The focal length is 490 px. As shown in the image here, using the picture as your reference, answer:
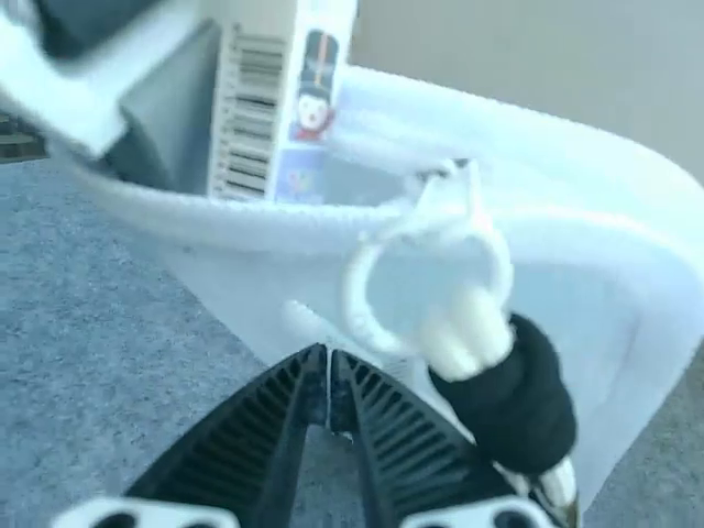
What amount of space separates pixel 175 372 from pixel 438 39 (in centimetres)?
42.0

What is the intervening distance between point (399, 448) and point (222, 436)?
3.3 cm

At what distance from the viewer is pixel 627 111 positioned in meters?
0.39

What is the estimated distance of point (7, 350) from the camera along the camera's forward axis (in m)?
0.29

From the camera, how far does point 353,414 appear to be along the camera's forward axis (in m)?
0.11

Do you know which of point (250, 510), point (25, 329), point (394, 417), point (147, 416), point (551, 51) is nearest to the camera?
point (250, 510)

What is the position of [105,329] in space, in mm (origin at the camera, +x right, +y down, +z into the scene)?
(-162, 40, 310)

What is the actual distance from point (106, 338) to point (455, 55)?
16.27 inches

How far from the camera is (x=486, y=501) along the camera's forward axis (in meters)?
0.08

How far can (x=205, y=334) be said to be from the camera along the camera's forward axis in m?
0.31

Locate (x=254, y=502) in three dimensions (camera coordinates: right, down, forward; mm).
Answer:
(-18, 38, 79)

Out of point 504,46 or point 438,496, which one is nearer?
point 438,496

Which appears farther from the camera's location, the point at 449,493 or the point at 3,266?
the point at 3,266

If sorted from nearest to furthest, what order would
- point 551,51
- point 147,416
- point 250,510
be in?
point 250,510
point 147,416
point 551,51

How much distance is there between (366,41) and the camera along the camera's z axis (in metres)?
0.61

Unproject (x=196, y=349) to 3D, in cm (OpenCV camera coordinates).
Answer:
(-10.3, 5.2, 30.3)

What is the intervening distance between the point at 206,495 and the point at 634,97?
0.42m

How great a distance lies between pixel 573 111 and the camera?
42.4 cm

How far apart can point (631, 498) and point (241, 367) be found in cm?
22.0

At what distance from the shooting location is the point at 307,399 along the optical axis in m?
0.11

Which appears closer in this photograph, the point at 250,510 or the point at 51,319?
the point at 250,510

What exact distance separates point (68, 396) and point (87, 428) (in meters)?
0.03

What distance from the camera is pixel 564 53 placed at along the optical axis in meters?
0.42
